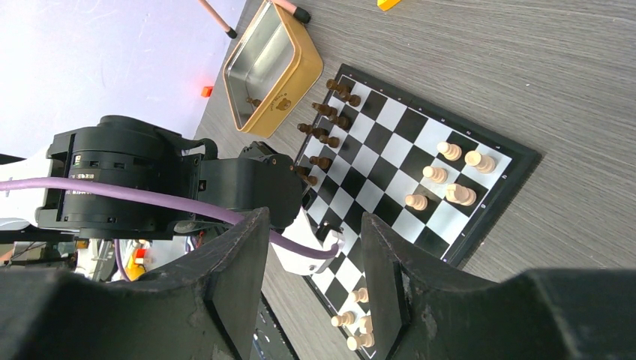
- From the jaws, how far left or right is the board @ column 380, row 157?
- Right by 7.5 cm.
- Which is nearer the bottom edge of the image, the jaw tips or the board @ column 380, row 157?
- The jaw tips.
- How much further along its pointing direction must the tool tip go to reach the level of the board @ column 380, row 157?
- Approx. 18.7 cm.
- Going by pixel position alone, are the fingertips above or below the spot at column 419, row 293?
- Above.
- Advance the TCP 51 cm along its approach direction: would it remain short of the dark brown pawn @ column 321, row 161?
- No.
